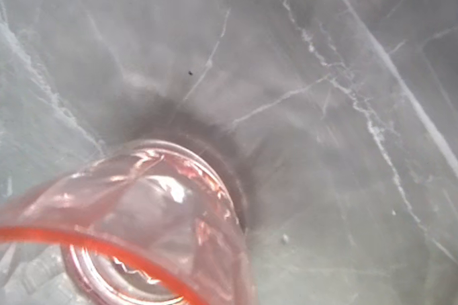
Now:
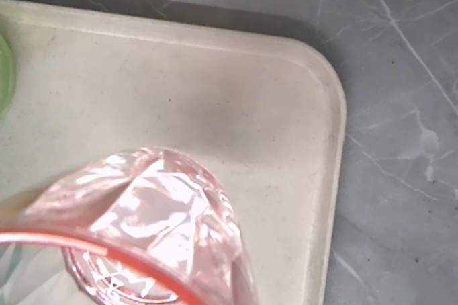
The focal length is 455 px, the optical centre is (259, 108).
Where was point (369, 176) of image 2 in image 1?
out of view
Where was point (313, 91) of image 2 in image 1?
out of view
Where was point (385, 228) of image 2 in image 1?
out of view
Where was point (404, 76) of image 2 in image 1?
out of view
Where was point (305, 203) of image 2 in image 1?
out of view
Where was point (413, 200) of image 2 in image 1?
out of view
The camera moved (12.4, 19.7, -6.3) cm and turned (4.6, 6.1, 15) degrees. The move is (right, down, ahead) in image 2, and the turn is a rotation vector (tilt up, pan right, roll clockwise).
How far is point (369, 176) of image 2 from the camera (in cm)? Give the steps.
Same point in image 1: out of view, so can't triangulate
Depth by eye ≈ 24.6 cm
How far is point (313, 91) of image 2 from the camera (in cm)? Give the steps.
Same point in image 1: out of view, so can't triangulate
Depth by eye ≈ 23.8 cm
